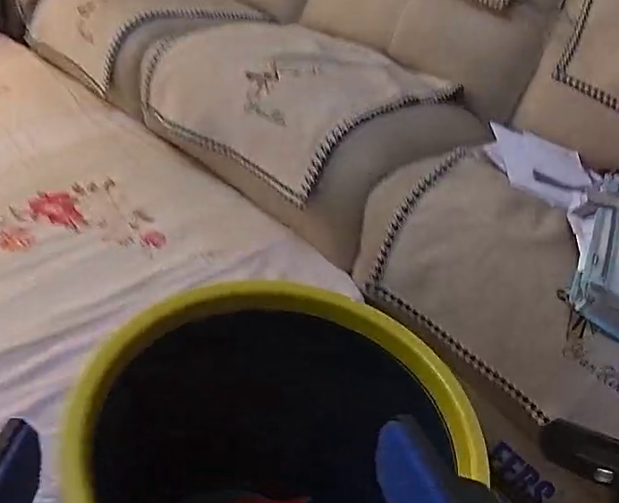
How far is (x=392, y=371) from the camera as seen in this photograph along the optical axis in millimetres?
352

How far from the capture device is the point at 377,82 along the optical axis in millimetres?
1150

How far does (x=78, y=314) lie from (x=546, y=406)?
79.9 cm

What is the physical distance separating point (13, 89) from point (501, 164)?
1.444m

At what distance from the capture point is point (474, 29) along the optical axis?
1.290m

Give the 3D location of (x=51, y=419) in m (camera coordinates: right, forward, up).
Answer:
(-0.375, 0.720, -0.248)

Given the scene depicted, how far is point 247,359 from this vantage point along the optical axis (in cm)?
36.3

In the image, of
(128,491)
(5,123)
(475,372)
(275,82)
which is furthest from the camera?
(5,123)

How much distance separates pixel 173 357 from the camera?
0.327 meters

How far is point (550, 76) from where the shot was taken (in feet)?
3.975

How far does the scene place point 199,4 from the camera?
5.027 ft

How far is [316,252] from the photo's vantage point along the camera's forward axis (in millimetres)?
1138

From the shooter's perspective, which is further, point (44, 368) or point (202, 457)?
point (44, 368)

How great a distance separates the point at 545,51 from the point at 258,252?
87.8 centimetres

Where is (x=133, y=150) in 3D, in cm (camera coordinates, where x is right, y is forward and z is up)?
(-44.1, 134.0, 26.3)

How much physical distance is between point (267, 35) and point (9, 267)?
821mm

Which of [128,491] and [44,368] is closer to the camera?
[128,491]

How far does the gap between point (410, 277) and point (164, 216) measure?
1.778ft

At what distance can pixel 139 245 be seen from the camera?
41.85 inches

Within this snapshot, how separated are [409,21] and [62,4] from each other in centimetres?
108.1

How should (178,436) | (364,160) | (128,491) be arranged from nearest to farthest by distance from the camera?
(128,491)
(178,436)
(364,160)

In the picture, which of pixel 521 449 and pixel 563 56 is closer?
pixel 521 449

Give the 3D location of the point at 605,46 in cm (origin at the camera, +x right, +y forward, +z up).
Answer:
(72.9, 112.1, 49.0)
